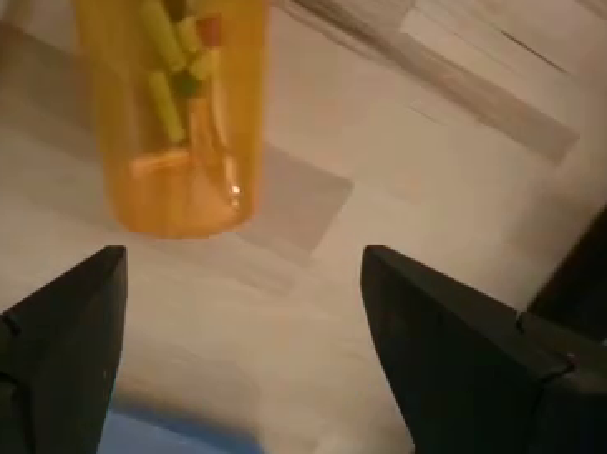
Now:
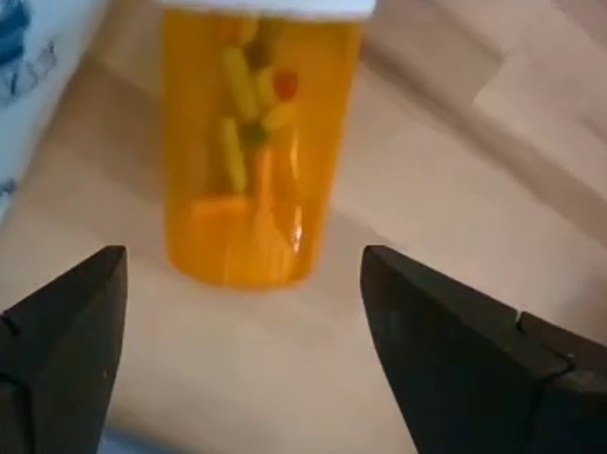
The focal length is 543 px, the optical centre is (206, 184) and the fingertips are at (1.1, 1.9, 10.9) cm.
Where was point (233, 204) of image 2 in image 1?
[172, 157]
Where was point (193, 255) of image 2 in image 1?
[138, 213]
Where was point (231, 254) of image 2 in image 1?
[175, 206]
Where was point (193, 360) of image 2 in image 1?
[153, 315]
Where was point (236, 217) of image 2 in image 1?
[176, 170]
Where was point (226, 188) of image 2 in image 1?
[163, 142]
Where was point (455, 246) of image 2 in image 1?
[399, 174]
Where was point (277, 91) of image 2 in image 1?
[202, 38]
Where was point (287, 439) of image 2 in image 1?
[261, 385]
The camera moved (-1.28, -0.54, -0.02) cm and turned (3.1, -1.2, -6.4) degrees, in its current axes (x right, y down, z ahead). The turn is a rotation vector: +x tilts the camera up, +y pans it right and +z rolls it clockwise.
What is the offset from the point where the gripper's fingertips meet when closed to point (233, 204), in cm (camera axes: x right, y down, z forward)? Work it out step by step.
Same point in image 1: (172, 157)
Lens distortion: small
Corrected for the turn = (172, 157) rotated by (-3.1, 1.2, 6.4) degrees = (185, 183)
Disparity in x = 185 - 233 = -48 px
Pixels from centre = 185 - 206 = -21 px
Depth = (focal length × move right - pixels from centre × move ahead) / disparity = (543 × (-1.28) - (-21) × (-0.02)) / (-48) = (-695.04 - 0.42) / (-48) = -695.46 / (-48) = 14.5 cm
Right of the camera = (x - centre x) × depth / focal length = (233 - 206) × 14.5 / 543 = 0.7 cm
Down from the camera = (y - centre y) × depth / focal length = (204 - 184) × 14.5 / 543 = 0.5 cm
From the fingertips = (right, down, depth) - fingertips = (0.7, 0.5, 14.5) - (1.1, 1.9, 10.9) = (-0.4, -1.4, 3.6) cm
If I closed now, would that point be between the fingertips? no
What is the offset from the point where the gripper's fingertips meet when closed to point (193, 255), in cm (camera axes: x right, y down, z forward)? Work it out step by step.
Same point in image 1: (138, 213)
Lens distortion: small
Corrected for the turn = (138, 213) rotated by (-3.1, 1.2, 6.4) degrees = (145, 235)
Disparity in x = 145 - 193 = -48 px
Pixels from centre = 145 - 206 = -61 px
Depth = (focal length × move right - pixels from centre × move ahead) / disparity = (543 × (-1.28) - (-61) × (-0.02)) / (-48) = (-695.04 - 1.22) / (-48) = -696.26 / (-48) = 14.5 cm
Right of the camera = (x - centre x) × depth / focal length = (193 - 206) × 14.5 / 543 = -0.3 cm
Down from the camera = (y - centre y) × depth / focal length = (255 - 184) × 14.5 / 543 = 1.9 cm
From the fingertips = (right, down, depth) - fingertips = (-0.3, 1.9, 14.5) - (1.1, 1.9, 10.9) = (-1.4, 0.0, 3.6) cm
If I closed now, would that point be between the fingertips? no
